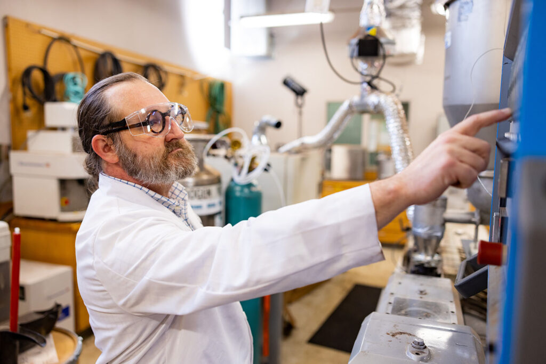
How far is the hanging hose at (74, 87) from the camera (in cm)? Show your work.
Opposite edges: (74, 71), (75, 103)
Real size ≈ 22.8 cm
Apparent size = sqrt((75 - 74)^2 + (103 - 71)^2) = 32 px
Focal length ≈ 390 px
Distance from the camera = focal length * real size / apparent size = 390 * 22.8 / 32 = 277.9 cm
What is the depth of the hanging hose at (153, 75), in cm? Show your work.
Opposite edges: (143, 65), (166, 84)
Real size ≈ 30.7 cm
Apparent size = sqrt((166 - 143)^2 + (84 - 65)^2) = 30 px
Distance from the camera = focal length * real size / apparent size = 390 * 30.7 / 30 = 399.1 cm
